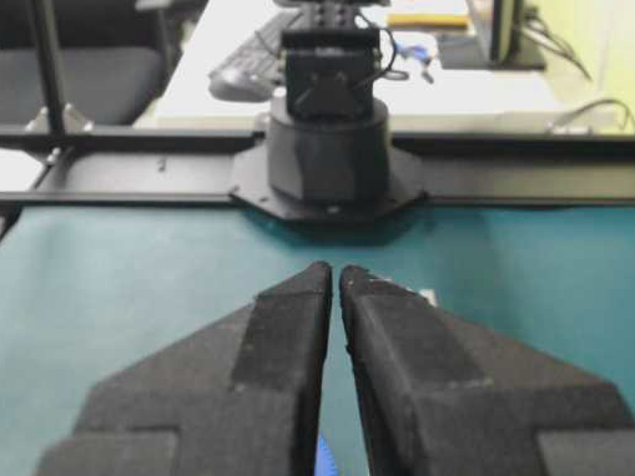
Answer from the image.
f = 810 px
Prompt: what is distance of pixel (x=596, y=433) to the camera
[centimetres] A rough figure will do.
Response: Roughly 8 cm.

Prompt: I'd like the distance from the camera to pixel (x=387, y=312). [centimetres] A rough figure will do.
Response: Roughly 12 cm.

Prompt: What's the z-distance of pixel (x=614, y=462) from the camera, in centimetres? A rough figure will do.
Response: Roughly 8 cm.

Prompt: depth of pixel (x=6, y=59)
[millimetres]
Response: Roughly 2112 mm.

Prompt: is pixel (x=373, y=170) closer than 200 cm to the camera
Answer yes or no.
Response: Yes.

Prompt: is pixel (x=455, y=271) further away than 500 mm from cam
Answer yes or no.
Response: Yes.

